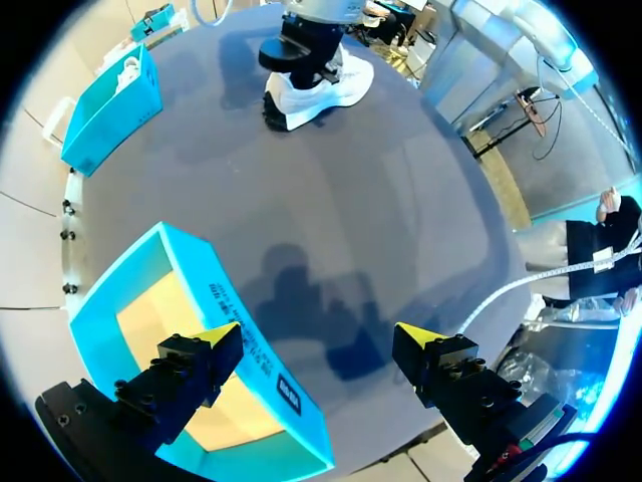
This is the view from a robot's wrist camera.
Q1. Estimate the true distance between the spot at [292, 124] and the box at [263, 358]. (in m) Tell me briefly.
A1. Close to 0.399 m.

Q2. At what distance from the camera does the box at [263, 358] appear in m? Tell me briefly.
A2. Estimated at 0.249 m.

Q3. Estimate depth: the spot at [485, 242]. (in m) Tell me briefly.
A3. 0.389 m from the camera.

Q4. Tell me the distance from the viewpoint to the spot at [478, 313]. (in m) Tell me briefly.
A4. Around 0.363 m.

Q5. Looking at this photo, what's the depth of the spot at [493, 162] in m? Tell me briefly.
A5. About 1.403 m.

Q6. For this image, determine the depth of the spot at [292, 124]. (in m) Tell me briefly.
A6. 0.356 m, roughly.

